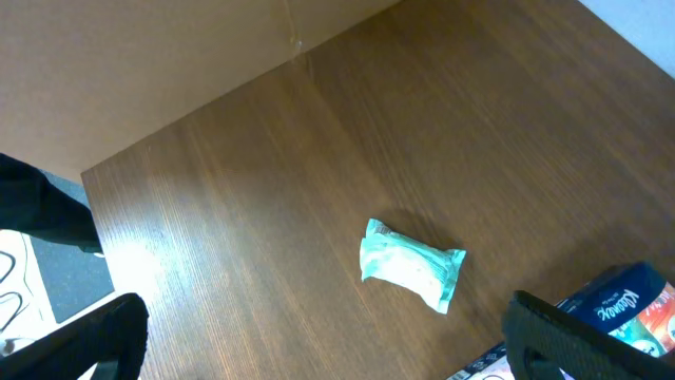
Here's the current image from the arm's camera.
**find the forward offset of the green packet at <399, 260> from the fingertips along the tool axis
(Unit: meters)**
The green packet at <399, 260>: 0.244 m.

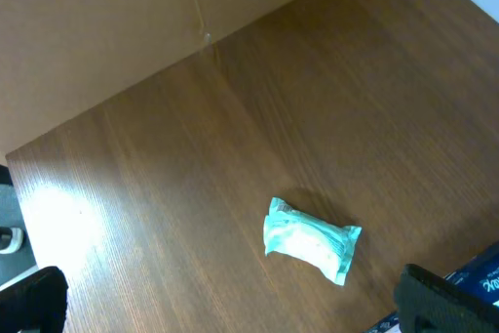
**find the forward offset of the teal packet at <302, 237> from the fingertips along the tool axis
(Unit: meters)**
The teal packet at <302, 237>: 0.244 m.

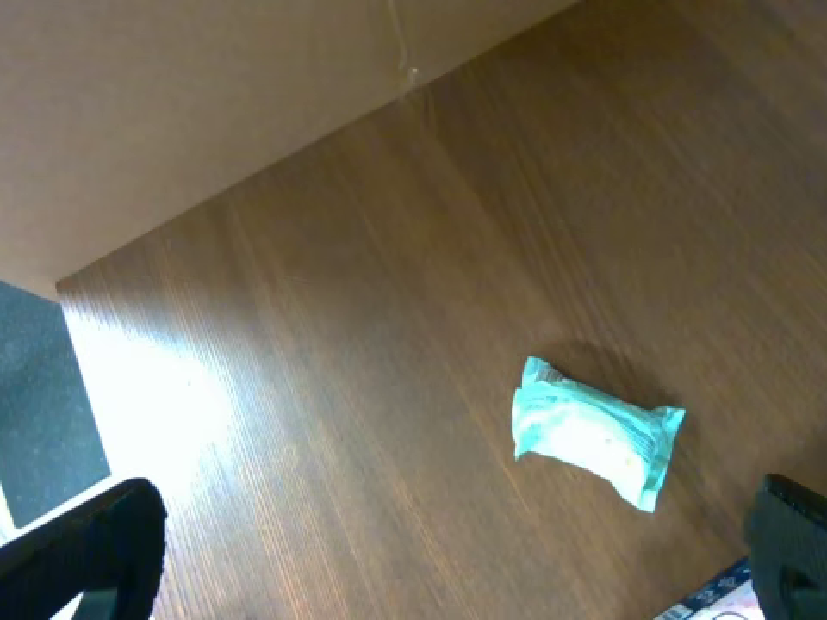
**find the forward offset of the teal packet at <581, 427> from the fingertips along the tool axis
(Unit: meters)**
The teal packet at <581, 427>: 0.244 m.

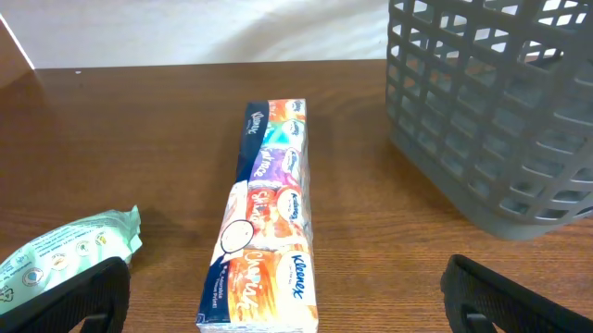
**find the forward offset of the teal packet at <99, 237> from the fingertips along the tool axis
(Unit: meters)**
The teal packet at <99, 237>: 0.119 m.

